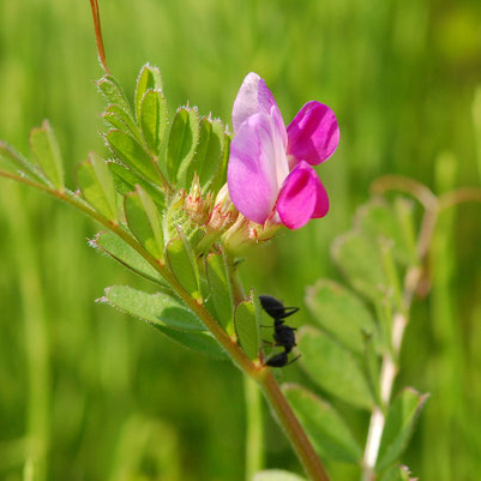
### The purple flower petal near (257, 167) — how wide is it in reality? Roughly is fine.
about 7 mm

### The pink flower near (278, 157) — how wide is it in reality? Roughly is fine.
about 13 mm

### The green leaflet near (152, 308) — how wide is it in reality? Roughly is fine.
about 4 mm

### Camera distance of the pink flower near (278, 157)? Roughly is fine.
about 134 mm

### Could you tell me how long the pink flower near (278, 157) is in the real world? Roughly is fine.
about 18 mm

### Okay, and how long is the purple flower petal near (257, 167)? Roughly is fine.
about 12 mm

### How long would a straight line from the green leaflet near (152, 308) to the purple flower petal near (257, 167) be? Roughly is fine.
about 25 mm

